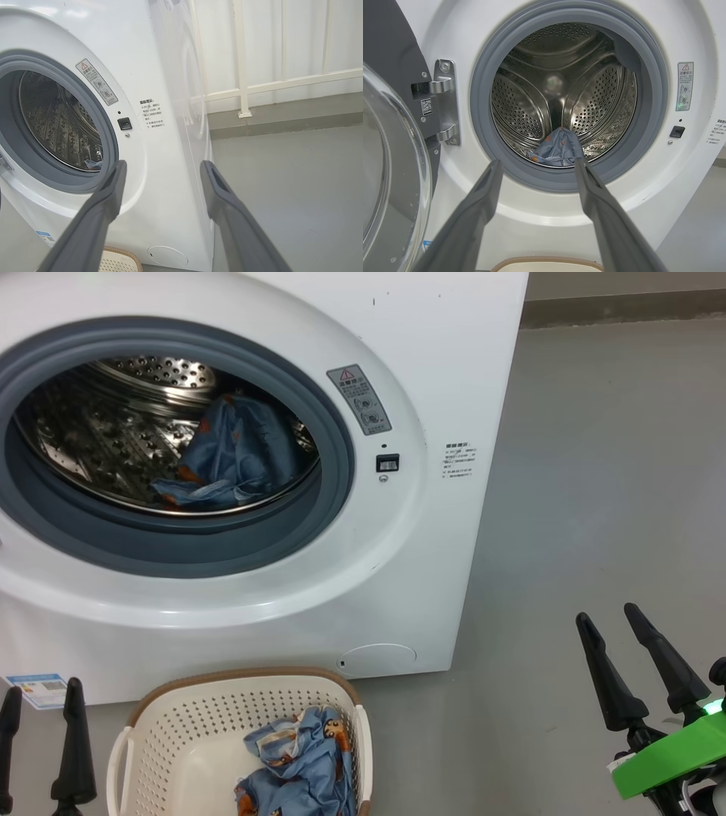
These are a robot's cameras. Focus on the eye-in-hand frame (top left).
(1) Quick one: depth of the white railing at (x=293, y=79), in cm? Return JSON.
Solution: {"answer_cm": 94.1}
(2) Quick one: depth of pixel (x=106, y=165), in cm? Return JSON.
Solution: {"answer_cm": 36.3}
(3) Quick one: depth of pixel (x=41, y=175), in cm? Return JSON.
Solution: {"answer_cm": 43.3}
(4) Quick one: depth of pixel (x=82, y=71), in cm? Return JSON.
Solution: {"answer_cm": 27.7}
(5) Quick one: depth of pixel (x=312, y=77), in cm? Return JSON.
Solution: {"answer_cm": 92.3}
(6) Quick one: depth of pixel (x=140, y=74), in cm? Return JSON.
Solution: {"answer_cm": 24.7}
